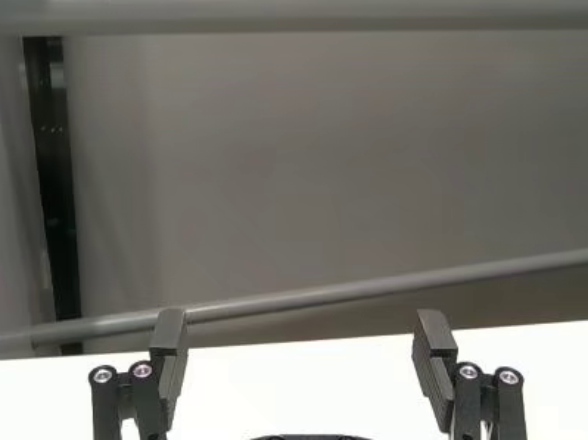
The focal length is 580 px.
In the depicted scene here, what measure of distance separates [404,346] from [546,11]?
17.73 inches

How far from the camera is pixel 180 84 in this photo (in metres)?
0.77

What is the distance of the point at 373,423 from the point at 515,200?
0.75m

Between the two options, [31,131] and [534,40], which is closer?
[31,131]

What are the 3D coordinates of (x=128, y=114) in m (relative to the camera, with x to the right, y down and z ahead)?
(-0.224, -0.144, 0.767)

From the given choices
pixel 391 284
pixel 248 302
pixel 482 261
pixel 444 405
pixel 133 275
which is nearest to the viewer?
pixel 444 405

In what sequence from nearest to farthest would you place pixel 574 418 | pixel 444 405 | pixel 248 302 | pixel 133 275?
pixel 444 405
pixel 574 418
pixel 248 302
pixel 133 275

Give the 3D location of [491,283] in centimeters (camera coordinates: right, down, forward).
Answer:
(35.8, 11.3, 107.7)

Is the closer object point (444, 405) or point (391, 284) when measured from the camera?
point (444, 405)

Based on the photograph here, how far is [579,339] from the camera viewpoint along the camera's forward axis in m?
0.44

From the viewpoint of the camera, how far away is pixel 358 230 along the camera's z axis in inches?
37.00

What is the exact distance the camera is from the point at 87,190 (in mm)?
808

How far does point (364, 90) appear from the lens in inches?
33.35

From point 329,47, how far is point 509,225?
471mm

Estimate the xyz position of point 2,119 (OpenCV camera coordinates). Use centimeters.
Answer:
(-28.5, -9.7, 54.4)

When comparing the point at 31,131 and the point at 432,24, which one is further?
the point at 31,131

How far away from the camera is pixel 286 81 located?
2.645 ft

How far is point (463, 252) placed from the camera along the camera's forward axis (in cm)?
102.5

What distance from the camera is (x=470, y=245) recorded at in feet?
3.35

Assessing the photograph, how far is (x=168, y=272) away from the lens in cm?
87.1

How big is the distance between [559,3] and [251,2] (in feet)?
1.20

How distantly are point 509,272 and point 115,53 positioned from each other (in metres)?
0.61

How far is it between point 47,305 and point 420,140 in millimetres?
601
